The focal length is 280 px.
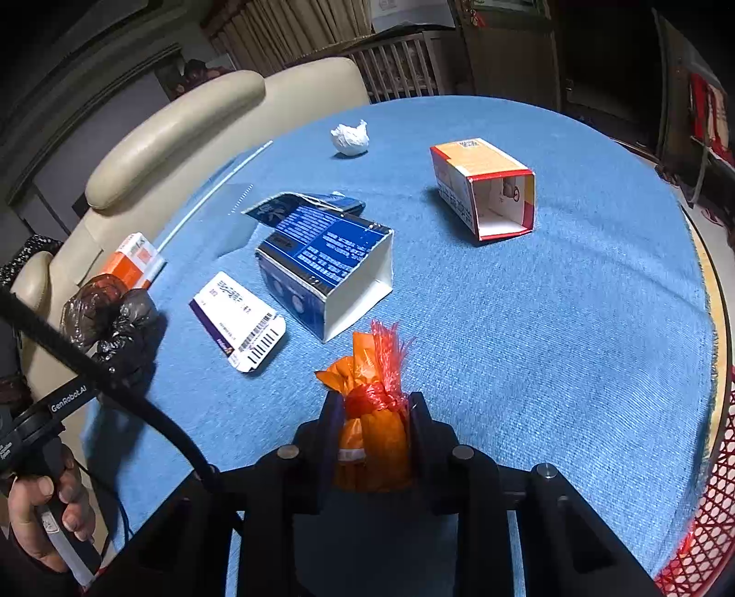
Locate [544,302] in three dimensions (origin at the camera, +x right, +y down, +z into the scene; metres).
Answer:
(0.098, -0.012, 0.140)

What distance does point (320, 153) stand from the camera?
379 mm

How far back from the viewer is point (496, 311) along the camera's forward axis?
14.7 cm

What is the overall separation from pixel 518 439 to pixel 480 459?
51 millimetres

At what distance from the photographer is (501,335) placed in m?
0.138

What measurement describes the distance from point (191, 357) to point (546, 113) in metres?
0.602

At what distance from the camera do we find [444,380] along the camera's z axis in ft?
0.441

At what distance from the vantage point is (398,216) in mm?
220

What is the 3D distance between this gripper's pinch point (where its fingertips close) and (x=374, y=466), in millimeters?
37

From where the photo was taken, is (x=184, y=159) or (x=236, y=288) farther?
(x=184, y=159)

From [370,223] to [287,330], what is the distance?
8.7cm

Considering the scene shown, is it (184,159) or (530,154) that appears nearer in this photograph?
(530,154)

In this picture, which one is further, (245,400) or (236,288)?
(236,288)

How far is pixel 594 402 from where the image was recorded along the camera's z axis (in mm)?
101

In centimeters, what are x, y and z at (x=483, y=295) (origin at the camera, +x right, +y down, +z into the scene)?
(6.4, -1.6, 15.5)

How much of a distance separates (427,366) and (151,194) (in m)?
0.686

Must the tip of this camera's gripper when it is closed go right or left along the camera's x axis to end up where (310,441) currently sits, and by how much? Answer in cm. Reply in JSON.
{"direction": "left", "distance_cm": 2.1}

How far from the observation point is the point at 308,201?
188 mm

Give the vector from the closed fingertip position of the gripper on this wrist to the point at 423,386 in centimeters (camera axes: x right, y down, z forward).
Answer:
(2.4, -0.5, 0.6)

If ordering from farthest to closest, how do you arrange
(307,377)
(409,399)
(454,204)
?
(454,204), (307,377), (409,399)

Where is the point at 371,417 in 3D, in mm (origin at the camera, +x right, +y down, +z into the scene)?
(0, 37, 106)

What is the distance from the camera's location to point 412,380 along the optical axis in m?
0.139

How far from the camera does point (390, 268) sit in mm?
170

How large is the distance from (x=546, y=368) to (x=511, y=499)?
0.080 meters

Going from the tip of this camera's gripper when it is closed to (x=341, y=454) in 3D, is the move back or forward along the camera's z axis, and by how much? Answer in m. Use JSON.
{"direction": "back", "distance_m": 0.028}

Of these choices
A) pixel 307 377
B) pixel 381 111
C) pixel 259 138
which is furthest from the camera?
pixel 259 138

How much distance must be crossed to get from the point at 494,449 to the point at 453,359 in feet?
0.165
